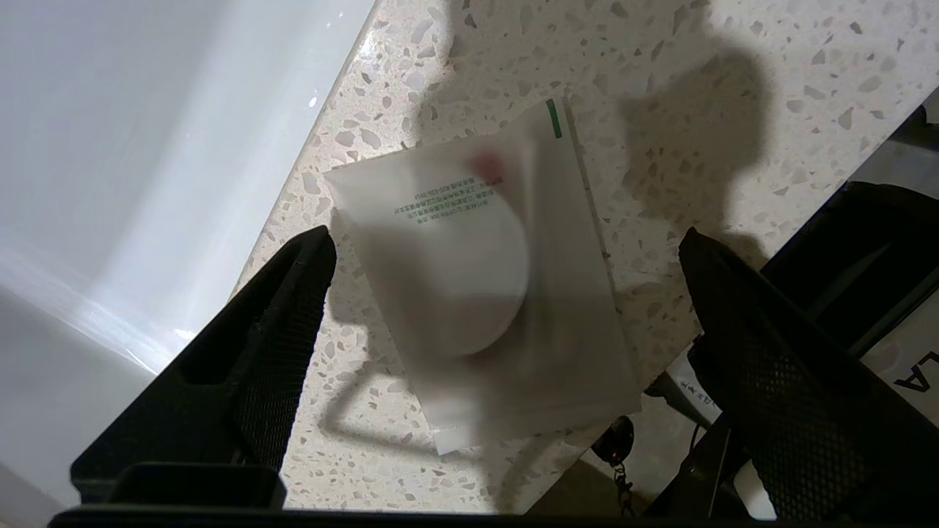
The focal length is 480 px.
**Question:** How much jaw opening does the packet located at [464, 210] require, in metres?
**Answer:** roughly 0.067 metres

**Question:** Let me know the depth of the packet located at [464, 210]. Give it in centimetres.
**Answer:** roughly 12.3 centimetres

